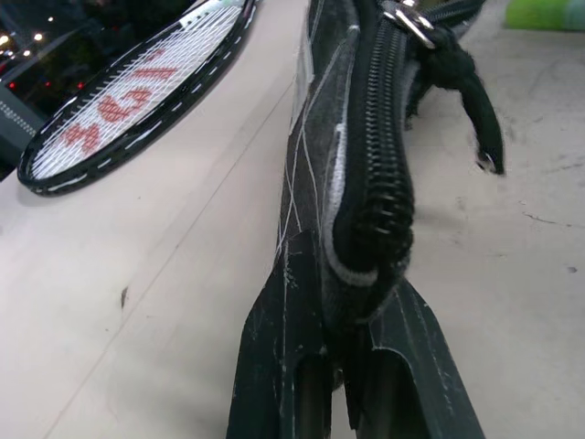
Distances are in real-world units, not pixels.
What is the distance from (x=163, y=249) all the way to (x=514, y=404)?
0.20 meters

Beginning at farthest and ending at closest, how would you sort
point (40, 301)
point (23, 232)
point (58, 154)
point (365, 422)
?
1. point (58, 154)
2. point (23, 232)
3. point (40, 301)
4. point (365, 422)

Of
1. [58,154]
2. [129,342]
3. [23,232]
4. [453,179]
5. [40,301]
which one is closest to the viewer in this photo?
[453,179]

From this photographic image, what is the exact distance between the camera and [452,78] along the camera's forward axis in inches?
3.41

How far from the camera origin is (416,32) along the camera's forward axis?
7.7cm

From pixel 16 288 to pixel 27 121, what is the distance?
45.8 cm

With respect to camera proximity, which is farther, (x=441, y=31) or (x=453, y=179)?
(x=453, y=179)

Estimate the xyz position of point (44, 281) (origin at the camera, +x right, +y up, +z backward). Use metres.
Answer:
(-0.192, -0.047, -0.276)

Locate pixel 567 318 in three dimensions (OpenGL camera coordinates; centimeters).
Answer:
(9.1, -3.2, -11.8)

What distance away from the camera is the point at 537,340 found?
11.7 cm

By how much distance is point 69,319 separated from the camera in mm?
232

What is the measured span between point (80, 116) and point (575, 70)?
0.50m

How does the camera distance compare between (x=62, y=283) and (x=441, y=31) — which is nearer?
(x=441, y=31)

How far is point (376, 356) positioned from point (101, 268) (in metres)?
0.24

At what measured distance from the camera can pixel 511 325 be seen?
12.3 centimetres

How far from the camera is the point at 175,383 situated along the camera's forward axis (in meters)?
0.17

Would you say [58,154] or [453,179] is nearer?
[453,179]

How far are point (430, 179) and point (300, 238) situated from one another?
0.397ft

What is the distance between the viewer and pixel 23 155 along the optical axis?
16.21 inches

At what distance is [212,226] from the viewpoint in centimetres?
22.9

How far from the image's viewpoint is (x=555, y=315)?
12.0 cm

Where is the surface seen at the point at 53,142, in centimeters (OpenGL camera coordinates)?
(-29.3, 9.7, -43.6)

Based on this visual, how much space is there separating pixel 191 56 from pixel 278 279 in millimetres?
420
